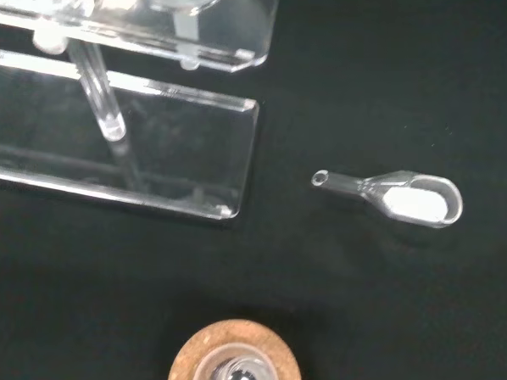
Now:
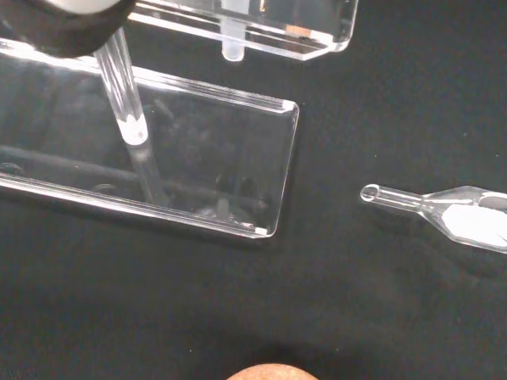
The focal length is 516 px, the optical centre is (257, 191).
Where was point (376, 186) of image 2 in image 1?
[325, 172]
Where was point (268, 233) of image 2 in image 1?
[232, 214]
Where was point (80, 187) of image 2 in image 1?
[67, 178]
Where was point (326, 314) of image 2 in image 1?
[283, 281]
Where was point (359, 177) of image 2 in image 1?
[312, 164]
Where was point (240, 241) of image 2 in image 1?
[208, 222]
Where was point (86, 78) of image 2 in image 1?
[69, 83]
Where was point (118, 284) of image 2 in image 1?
[102, 261]
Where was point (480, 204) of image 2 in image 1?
[413, 186]
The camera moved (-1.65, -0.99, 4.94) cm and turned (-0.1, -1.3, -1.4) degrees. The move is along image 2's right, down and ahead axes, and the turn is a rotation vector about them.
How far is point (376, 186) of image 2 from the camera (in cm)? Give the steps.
Same point in image 1: (325, 172)
Lens distortion: small
With the camera's turn undone = (325, 172) rotated by (0.1, 1.3, 1.4) degrees = (337, 173)
Shift in x = 337 - 376 = -39 px
Pixels from centre = 337 - 257 = 80 px
Depth = (focal length · move right - pixels from centre · move ahead) / shift = (516 · (-1.65) - 80 · 4.94) / (-39) = (-851.4 - 395.2) / (-39) = -1246.6 / (-39) = 32.0 cm
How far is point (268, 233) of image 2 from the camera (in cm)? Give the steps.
Same point in image 1: (232, 214)
Lens distortion: small
With the camera's turn undone = (232, 214) rotated by (0.1, 1.3, 1.4) degrees = (243, 213)
Shift in x = 243 - 268 = -25 px
Pixels from centre = 243 - 257 = -14 px
Depth = (focal length · move right - pixels from centre · move ahead) / shift = (516 · (-1.65) - (-14) · 4.94) / (-25) = (-851.4 - (-69.16)) / (-25) = -782.24 / (-25) = 31.3 cm
